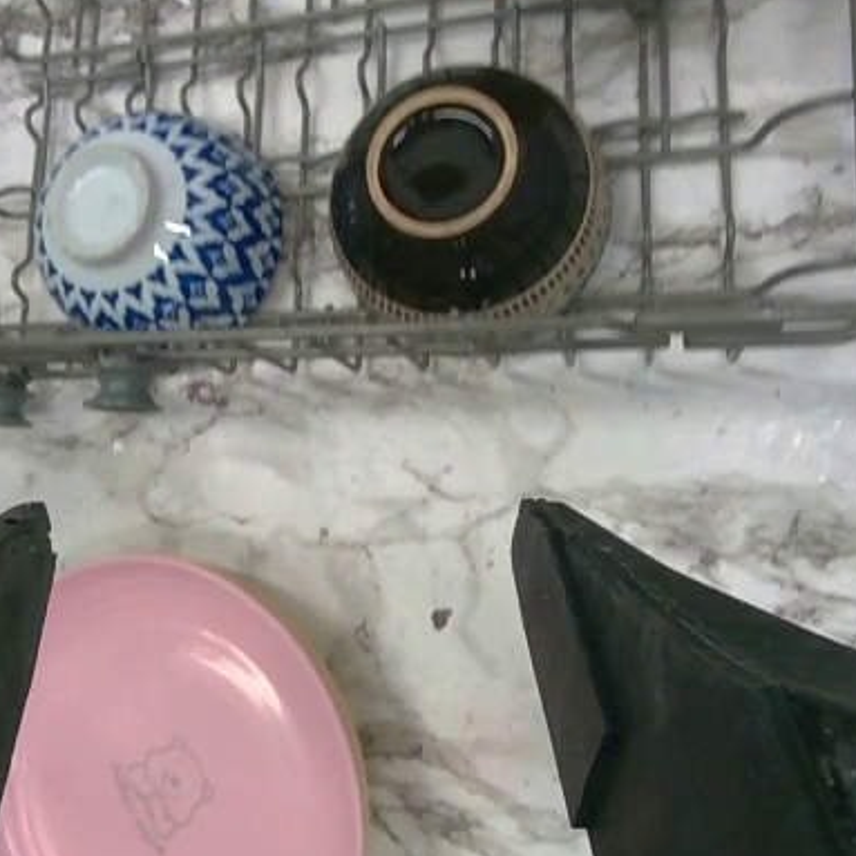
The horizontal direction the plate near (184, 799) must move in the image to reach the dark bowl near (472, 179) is right.
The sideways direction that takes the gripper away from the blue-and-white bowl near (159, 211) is right.
